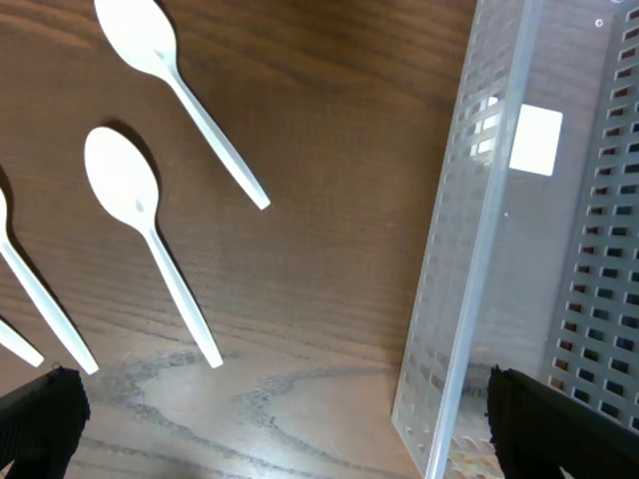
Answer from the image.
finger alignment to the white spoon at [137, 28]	88 mm left / 73 mm up
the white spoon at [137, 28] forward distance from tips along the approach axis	223 mm
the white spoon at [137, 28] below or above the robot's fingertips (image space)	above
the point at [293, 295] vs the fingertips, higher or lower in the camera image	higher
